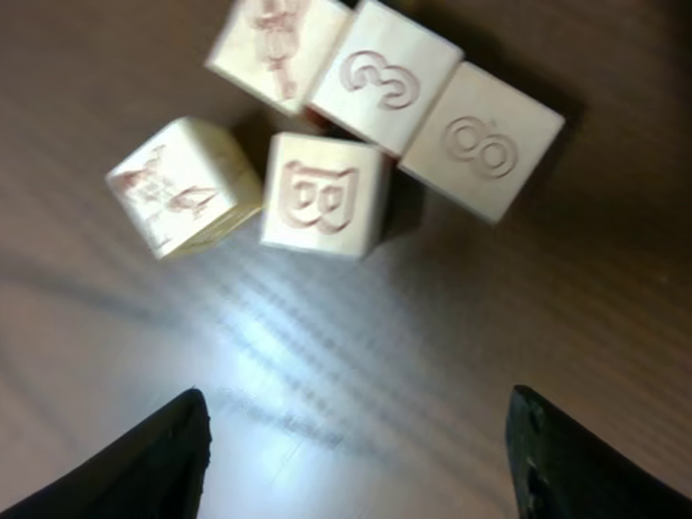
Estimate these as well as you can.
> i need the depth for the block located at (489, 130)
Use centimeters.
11.6 cm.
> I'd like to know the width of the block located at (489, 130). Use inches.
1.1 in.
